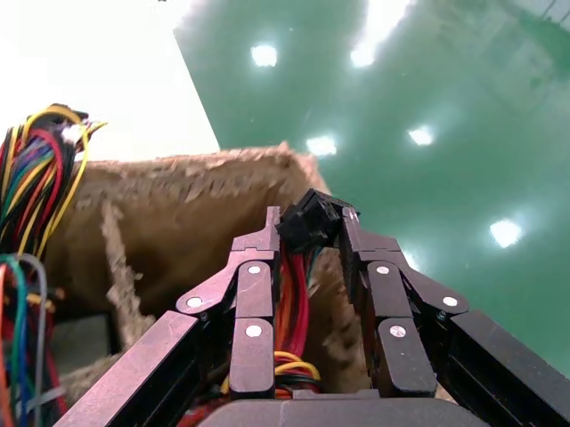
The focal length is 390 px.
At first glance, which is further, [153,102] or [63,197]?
[153,102]

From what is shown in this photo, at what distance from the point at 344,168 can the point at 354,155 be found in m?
0.122

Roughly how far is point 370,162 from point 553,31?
359.4 cm

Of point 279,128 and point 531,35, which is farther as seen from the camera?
point 531,35

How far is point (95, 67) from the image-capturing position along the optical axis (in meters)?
0.634

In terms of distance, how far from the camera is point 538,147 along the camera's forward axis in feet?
7.960

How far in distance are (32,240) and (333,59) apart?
92.36 inches

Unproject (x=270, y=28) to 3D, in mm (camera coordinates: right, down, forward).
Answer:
(-86, -1084, 2271)

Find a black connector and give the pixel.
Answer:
(309, 223)

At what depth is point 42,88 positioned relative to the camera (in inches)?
22.66

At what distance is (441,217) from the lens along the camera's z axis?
5.781 feet

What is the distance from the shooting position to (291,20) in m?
2.416

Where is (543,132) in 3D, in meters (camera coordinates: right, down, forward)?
(1.730, -0.546, 2.581)

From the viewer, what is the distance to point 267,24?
228.4cm

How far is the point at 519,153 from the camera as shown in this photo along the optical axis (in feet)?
7.608

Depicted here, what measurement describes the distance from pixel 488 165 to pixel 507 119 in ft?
2.027

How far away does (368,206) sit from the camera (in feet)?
5.425

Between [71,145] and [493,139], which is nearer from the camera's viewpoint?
[71,145]
